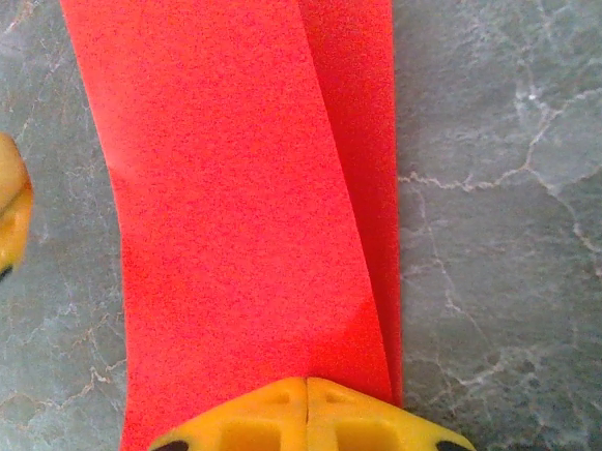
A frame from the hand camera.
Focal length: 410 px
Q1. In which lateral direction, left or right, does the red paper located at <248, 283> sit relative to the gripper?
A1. left

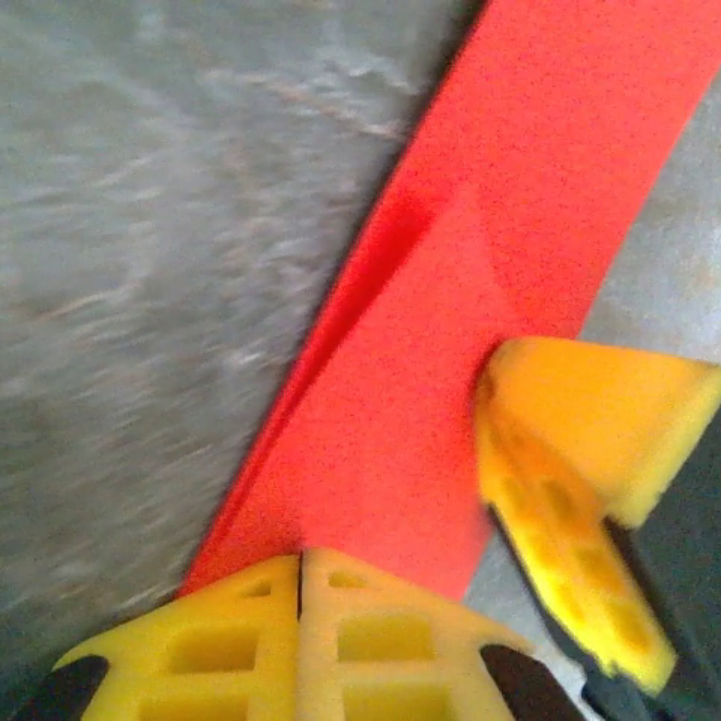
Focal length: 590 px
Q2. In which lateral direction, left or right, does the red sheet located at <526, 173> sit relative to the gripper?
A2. right

